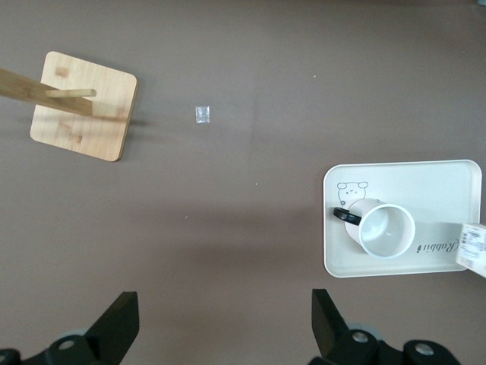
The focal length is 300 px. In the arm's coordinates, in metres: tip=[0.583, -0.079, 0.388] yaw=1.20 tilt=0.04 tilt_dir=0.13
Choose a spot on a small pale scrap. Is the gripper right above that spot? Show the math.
Small pale scrap: at (201, 110)
Spot straight below the gripper: (235, 193)
Error right in the image ≈ -0.060 m
Error up in the image ≈ 0.152 m
Image right, in the arm's axes = (cos(yaw), sin(yaw)) = (cos(1.20), sin(1.20)) = (0.362, 0.932)
Image up, in the arm's axes = (-sin(yaw), cos(yaw)) = (-0.932, 0.362)
Move = error right × image right + error up × image up = -0.060 × (0.362, 0.932) + 0.152 × (-0.932, 0.362) = (-0.163, -0.001) m
New position = tip + move = (0.583, -0.079) + (-0.163, -0.001) = (0.420, -0.080) m
Length of the move = √((-0.163)² + (-0.001)²) = 0.163 m
Lined up (within 0.02 m)? 0.163 ≥ 0.02, so no
